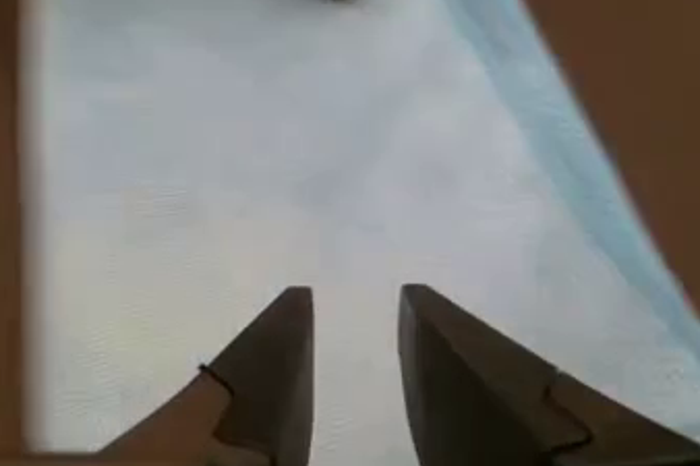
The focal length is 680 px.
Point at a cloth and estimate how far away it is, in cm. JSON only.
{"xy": [353, 330], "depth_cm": 16.4}
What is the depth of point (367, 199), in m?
0.180
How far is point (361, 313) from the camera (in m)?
0.166
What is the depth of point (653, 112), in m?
0.176
